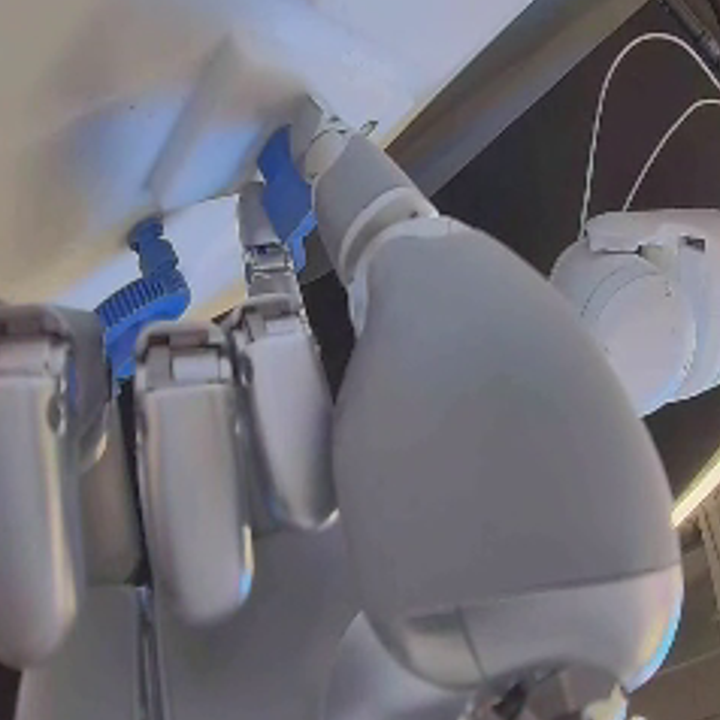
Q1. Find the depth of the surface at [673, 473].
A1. The camera is 1024 mm from the surface at [673, 473].

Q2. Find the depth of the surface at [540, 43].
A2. The camera is 261 mm from the surface at [540, 43].

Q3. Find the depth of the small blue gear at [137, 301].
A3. The camera is 157 mm from the small blue gear at [137, 301].

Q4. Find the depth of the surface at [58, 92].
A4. The camera is 60 mm from the surface at [58, 92].

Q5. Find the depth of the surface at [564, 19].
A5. The camera is 242 mm from the surface at [564, 19].

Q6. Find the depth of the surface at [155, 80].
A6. The camera is 77 mm from the surface at [155, 80].

